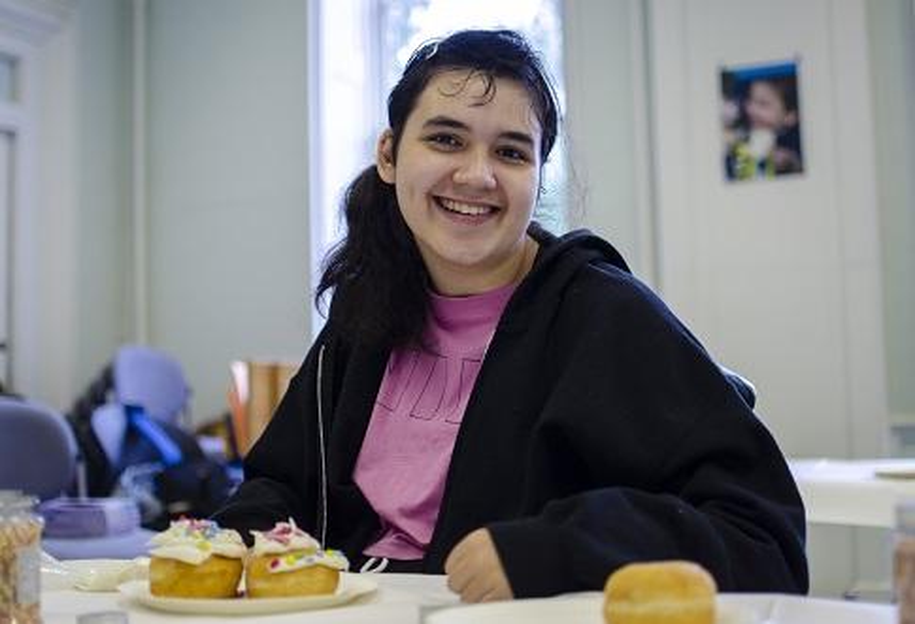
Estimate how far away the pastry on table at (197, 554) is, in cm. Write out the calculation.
Opposite edges: (149, 557), (245, 557)
Actual span: about 8.8 cm
Apparent span = 245 - 149 = 96 px
Focal length: about 1120 px
Distance from the camera = focal length * actual span / apparent span = 1120 * 8.8 / 96 = 102.7 cm
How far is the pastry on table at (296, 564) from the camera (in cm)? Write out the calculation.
Opposite edges: (245, 561), (348, 561)
Actual span: about 9.4 cm
Apparent span = 348 - 245 = 103 px
Distance from the camera = focal length * actual span / apparent span = 1120 * 9.4 / 103 = 102.2 cm
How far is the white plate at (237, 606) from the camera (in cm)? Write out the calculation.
Opposite edges: (128, 599), (376, 589)
Actual span: about 21.2 cm
Apparent span = sqrt((376 - 128)^2 + (599 - 589)^2) = 248 px
Distance from the camera = focal length * actual span / apparent span = 1120 * 21.2 / 248 = 95.7 cm
